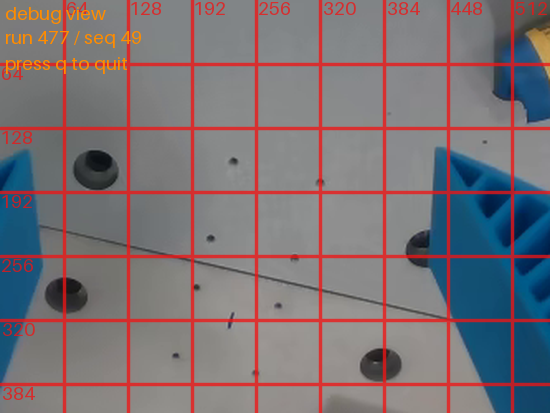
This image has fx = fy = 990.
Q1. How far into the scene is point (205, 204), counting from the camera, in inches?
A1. 16 inches.

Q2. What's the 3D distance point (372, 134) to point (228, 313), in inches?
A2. 4 inches.

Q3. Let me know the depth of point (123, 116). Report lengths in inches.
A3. 15 inches.

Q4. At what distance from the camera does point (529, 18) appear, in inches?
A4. 15 inches.

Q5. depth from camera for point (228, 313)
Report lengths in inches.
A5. 17 inches.

